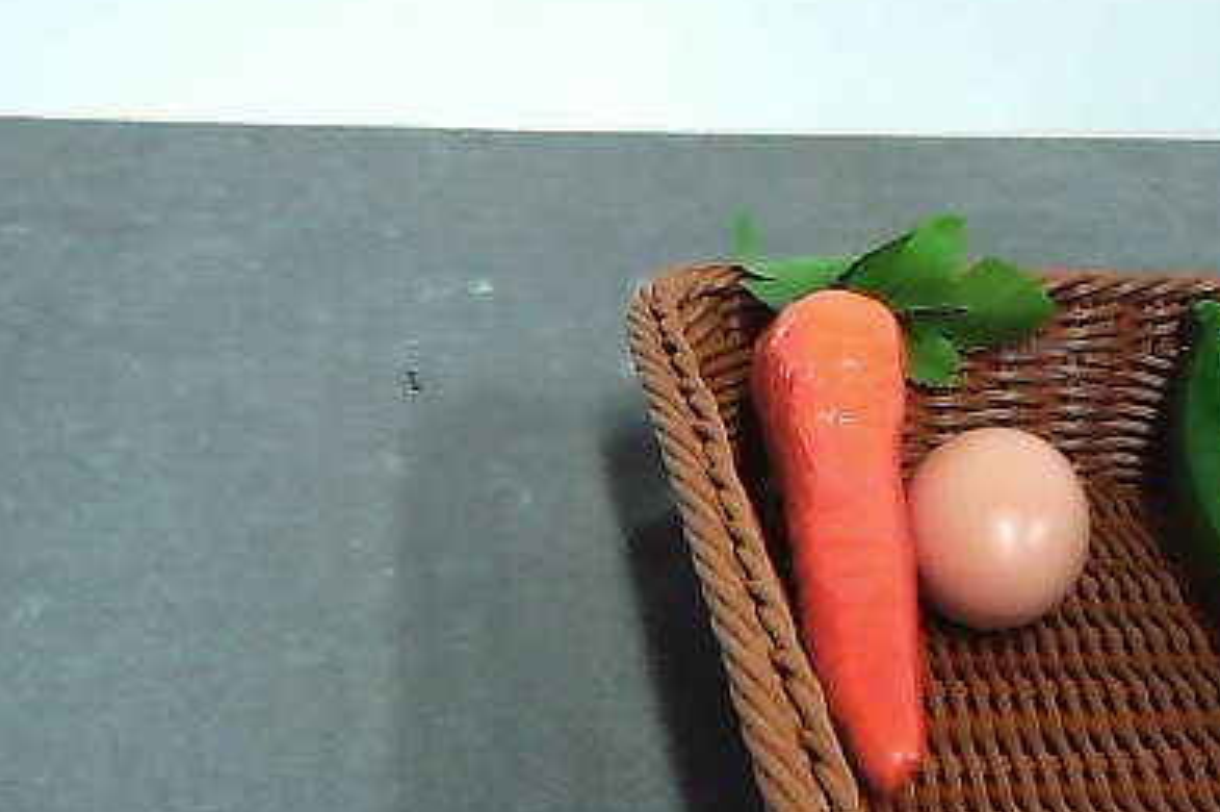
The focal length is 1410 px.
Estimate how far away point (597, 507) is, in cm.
41.0
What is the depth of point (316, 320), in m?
0.51
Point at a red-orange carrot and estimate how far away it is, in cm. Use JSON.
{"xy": [834, 351], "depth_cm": 35.0}
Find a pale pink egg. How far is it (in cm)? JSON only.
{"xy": [1000, 504], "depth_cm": 32.9}
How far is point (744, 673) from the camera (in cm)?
24.4
